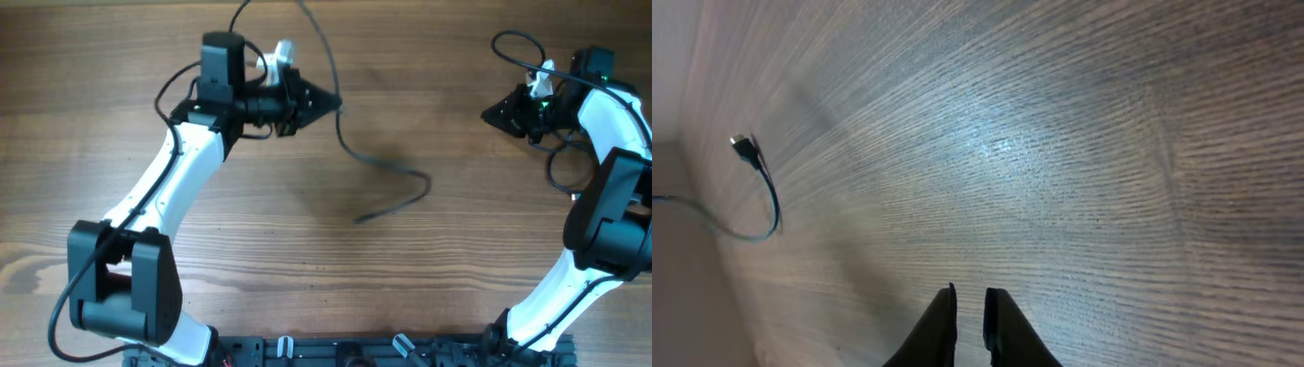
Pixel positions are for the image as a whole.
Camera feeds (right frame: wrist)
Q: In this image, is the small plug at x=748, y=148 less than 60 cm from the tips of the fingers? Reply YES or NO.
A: YES
